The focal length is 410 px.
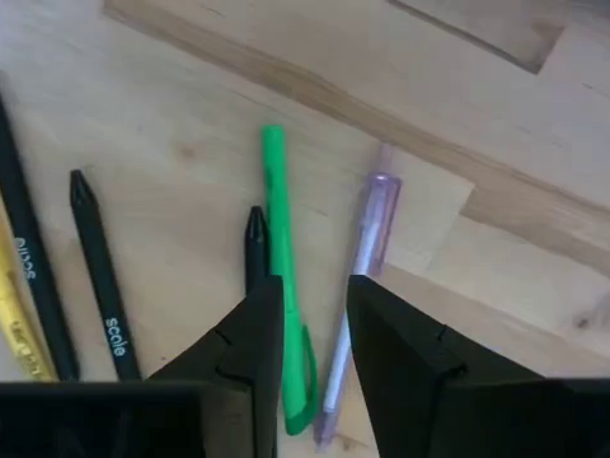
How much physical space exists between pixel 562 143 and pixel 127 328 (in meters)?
0.19

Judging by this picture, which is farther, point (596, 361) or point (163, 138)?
point (596, 361)

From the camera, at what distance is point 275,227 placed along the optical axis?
0.540ft

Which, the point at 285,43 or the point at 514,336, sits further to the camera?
the point at 514,336

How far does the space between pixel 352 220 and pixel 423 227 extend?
0.03 metres

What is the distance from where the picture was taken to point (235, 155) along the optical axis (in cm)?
16.1

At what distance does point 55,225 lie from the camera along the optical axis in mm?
168

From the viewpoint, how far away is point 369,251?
17.3 cm

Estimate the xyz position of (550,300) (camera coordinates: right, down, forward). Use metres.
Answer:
(0.104, 0.030, 0.180)

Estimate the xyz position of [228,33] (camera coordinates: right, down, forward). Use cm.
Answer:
(-2.8, -7.1, 14.9)

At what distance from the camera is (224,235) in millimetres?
170

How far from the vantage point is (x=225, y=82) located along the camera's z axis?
15.3 centimetres

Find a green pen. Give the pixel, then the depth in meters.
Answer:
(281,242), 0.165 meters

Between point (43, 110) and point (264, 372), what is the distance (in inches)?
5.80

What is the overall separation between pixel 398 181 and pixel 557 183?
0.202 feet

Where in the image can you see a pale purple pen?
(370,248)

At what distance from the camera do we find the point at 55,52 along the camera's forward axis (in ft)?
0.49

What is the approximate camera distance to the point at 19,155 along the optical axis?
16.0cm

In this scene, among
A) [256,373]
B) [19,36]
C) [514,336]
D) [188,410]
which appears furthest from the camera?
[514,336]
